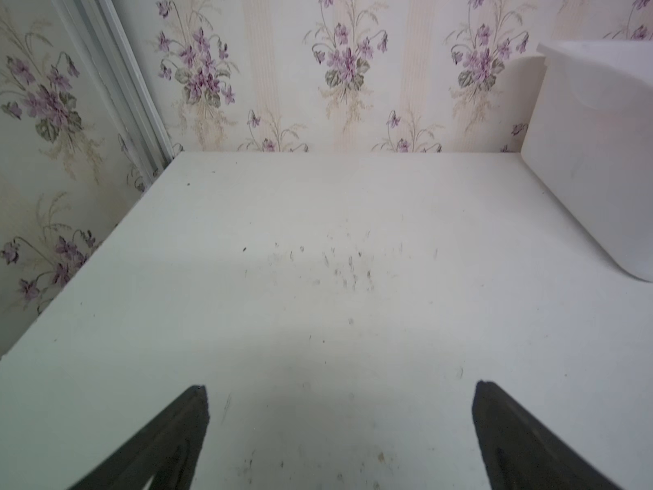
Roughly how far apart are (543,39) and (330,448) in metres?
0.563

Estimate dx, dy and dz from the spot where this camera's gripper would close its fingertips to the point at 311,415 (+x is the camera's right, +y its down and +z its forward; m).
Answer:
(-0.015, 0.060, 0.098)

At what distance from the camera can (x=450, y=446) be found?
0.569 ft

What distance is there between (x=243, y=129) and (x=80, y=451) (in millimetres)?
425

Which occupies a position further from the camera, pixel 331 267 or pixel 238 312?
pixel 331 267

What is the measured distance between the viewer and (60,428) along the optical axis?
0.648 ft

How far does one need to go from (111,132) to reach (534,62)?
646 mm

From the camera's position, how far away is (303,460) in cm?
17.5

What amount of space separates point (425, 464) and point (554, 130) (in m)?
0.382

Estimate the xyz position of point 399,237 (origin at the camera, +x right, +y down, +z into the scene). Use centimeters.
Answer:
(8.5, -0.8, 31.2)

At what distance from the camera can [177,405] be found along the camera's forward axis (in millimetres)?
84

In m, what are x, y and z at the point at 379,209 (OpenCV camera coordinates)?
(0.069, -0.043, 0.350)

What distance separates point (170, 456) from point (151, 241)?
0.298 m

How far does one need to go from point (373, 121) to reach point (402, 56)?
0.095 metres

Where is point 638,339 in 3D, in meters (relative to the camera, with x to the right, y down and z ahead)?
(0.259, 0.073, 0.213)

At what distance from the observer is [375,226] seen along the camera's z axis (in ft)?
1.071

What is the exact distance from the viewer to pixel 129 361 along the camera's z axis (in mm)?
228

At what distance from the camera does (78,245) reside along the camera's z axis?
1.213ft

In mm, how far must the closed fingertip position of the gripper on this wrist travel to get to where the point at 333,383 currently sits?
120

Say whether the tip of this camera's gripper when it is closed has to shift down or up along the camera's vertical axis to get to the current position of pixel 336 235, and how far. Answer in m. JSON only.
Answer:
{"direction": "up", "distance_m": 0.060}

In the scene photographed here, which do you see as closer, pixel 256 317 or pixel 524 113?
pixel 256 317

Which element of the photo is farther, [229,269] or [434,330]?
[229,269]

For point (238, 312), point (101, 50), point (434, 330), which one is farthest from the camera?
point (101, 50)

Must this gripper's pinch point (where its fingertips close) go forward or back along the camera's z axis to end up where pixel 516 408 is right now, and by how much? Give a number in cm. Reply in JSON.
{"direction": "back", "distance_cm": 2.0}

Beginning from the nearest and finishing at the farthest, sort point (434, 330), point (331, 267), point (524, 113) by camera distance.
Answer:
point (434, 330) < point (331, 267) < point (524, 113)

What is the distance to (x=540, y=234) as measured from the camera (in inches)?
11.82

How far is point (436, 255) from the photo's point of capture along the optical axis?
0.288 m
